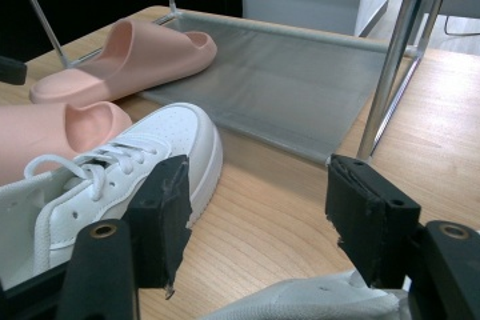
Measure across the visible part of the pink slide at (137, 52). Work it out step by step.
Actual size ≈ 24.1 cm
Edges: (31, 88), (202, 32)
Size in pixels = √((202 - 31)² + (88 - 32)²) = 180 px
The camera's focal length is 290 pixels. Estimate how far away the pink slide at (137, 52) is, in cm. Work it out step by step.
Distance from the camera = focal length × actual size / size in pixels = 290 × 24.1 / 180 = 38.8 cm
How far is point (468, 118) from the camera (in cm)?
30.8
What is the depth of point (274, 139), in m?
0.30
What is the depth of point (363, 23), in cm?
166.7
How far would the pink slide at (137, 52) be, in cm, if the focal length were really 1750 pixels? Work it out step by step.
Distance from the camera = focal length × actual size / size in pixels = 1750 × 24.1 / 180 = 234.3 cm
